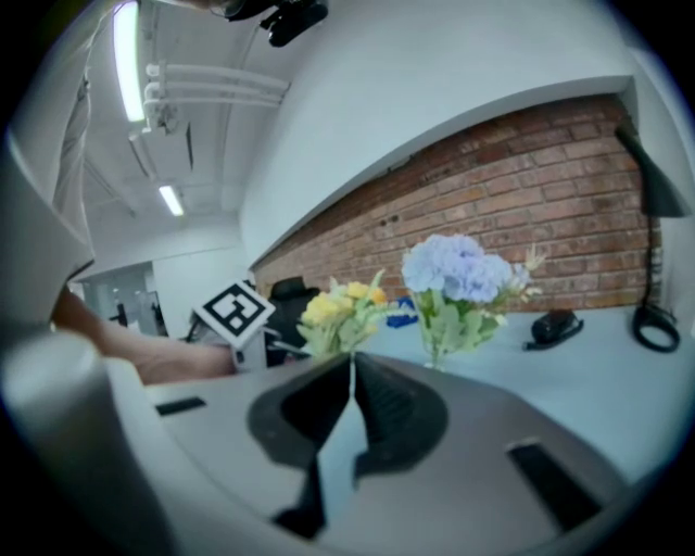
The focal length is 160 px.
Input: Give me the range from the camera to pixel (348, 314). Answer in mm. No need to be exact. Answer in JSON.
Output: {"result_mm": 250}
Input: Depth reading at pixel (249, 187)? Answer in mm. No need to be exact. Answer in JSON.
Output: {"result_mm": 2399}
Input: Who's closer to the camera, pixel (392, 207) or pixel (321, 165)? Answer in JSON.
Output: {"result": "pixel (392, 207)"}
